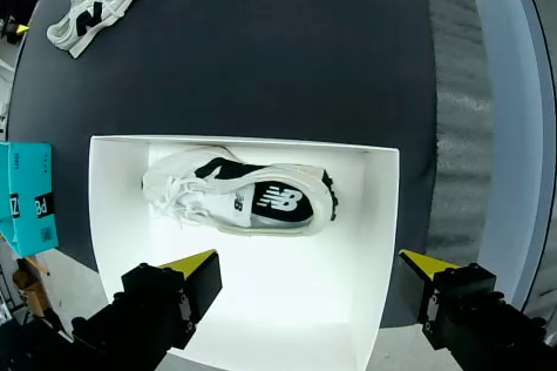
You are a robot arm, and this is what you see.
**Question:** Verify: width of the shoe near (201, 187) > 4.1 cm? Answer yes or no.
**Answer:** Yes

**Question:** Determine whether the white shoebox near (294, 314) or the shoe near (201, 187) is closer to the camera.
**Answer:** The shoe

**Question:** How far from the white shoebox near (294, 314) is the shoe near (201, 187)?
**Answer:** 26.6 cm

